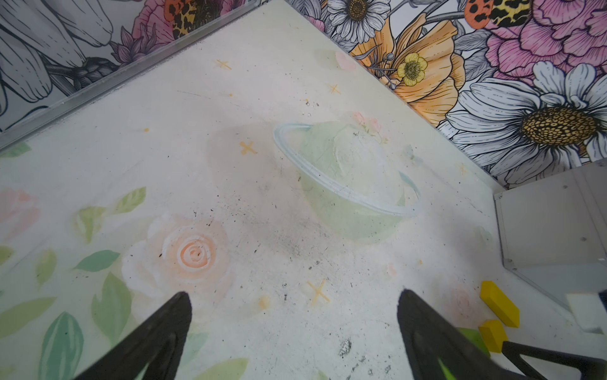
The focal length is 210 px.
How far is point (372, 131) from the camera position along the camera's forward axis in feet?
1.297

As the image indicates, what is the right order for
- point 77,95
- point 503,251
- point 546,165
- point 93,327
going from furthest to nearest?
point 546,165, point 503,251, point 77,95, point 93,327

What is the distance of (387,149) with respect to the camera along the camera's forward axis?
393 millimetres

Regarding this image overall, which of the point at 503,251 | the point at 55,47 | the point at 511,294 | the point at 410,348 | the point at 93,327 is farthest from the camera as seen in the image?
the point at 503,251

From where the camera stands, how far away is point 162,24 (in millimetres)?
320

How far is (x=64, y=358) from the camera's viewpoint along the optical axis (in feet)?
0.512

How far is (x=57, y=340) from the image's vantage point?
0.518ft

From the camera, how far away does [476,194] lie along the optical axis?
0.447m

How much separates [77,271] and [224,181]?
141mm

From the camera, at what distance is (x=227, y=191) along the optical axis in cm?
24.9

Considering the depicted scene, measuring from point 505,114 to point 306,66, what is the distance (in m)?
0.425

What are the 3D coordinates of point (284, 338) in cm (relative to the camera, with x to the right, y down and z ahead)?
(-1.1, 14.5, 21.4)

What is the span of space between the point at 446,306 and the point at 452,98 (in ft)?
1.302

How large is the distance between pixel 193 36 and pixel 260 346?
0.450 m

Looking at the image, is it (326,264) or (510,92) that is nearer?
(326,264)

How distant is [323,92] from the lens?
0.384 metres

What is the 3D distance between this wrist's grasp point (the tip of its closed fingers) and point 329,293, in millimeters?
173

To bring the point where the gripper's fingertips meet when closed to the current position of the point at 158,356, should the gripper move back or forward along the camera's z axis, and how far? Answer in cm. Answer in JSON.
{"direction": "back", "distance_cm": 1.7}

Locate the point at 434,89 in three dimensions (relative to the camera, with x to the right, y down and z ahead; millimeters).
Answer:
(309, -194, 474)

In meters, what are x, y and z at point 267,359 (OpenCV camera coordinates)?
(-0.027, 0.156, 0.202)

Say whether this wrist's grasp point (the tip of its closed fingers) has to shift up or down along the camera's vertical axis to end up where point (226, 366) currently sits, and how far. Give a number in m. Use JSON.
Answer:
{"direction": "down", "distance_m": 0.101}

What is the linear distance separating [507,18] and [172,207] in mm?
573

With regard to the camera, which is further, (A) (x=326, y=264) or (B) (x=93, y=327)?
(A) (x=326, y=264)

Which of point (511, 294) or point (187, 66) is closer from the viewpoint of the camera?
point (187, 66)

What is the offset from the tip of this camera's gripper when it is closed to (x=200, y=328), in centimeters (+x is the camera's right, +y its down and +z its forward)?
(-8.5, 7.1, 9.8)

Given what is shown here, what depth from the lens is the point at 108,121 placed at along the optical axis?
0.229 metres

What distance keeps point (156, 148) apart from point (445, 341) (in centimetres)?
27.7
